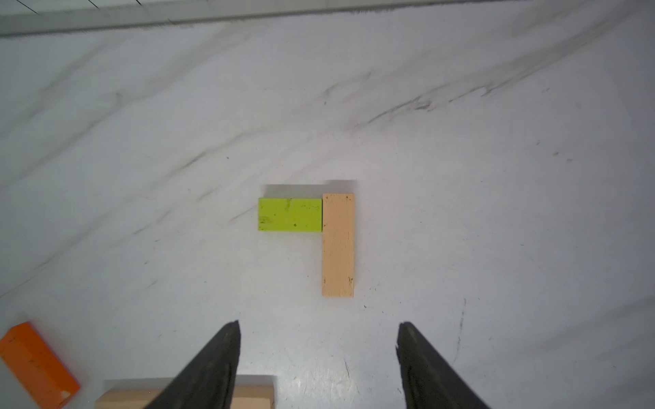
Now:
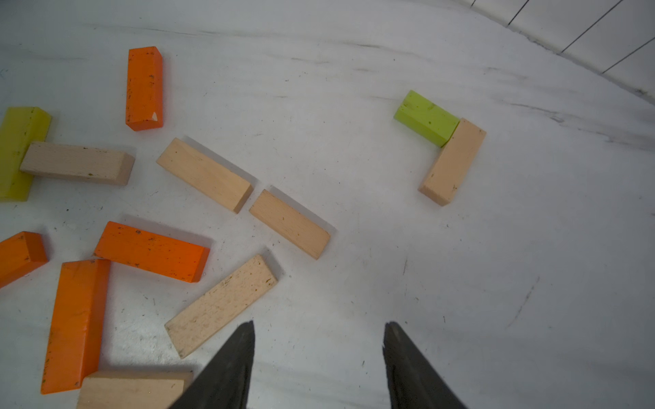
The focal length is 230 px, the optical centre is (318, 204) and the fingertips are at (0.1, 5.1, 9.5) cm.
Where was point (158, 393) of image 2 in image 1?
out of view
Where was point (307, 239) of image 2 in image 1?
out of view
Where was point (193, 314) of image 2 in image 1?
out of view
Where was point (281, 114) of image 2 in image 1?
[163, 302]
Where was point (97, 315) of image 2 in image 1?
out of view
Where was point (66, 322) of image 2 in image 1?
out of view
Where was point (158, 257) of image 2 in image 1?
out of view
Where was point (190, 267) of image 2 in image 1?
out of view
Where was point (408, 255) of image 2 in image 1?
[345, 356]
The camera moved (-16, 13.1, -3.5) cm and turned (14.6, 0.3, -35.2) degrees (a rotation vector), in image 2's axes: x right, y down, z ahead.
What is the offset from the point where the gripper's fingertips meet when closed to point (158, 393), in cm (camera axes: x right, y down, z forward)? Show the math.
In image 1: out of view, so can't triangulate
Depth by eye ≈ 16.8 cm
Right of the camera ≈ -11.7 cm
Down from the camera ≈ 13.0 cm
Offset = (right, down, depth) − fingertips = (-11.7, 13.0, 16.8) − (0.1, 5.1, 9.5) = (-11.8, 7.9, 7.3) cm
Would closing now pinch that exact spot? no
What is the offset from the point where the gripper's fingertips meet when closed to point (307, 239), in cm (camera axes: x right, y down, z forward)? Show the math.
In image 1: out of view, so can't triangulate
Depth by eye ≈ 20.4 cm
Right of the camera ≈ -1.0 cm
Down from the camera ≈ 2.9 cm
Offset = (right, down, depth) − fingertips = (-1.0, 2.9, 20.4) − (0.1, 5.1, 9.5) = (-1.1, -2.2, 10.9) cm
Would closing now pinch that exact spot? no
